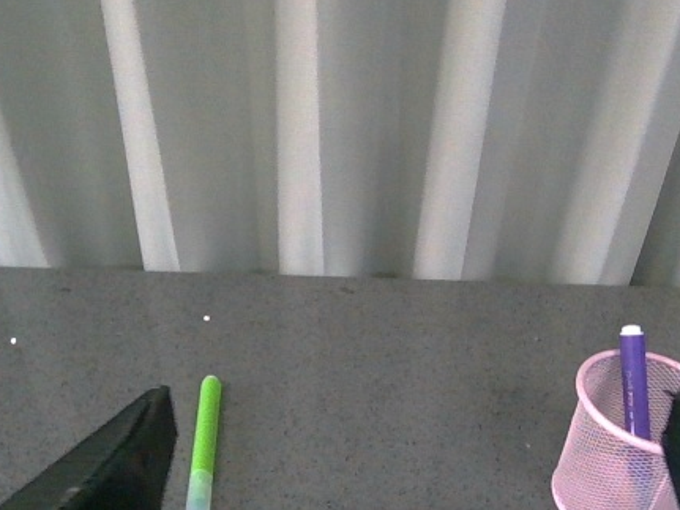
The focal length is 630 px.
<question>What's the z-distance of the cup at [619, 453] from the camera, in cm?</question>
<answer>Somewhere near 35.1 centimetres.</answer>
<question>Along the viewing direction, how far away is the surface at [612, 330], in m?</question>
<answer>It's roughly 0.600 metres from the lens.</answer>
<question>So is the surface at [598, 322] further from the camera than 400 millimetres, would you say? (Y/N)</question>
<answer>Y</answer>
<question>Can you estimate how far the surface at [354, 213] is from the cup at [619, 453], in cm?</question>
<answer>My estimate is 35.7 centimetres.</answer>
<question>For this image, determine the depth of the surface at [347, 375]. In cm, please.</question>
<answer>Looks like 53.1 centimetres.</answer>
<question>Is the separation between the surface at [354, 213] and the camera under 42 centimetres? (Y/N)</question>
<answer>N</answer>
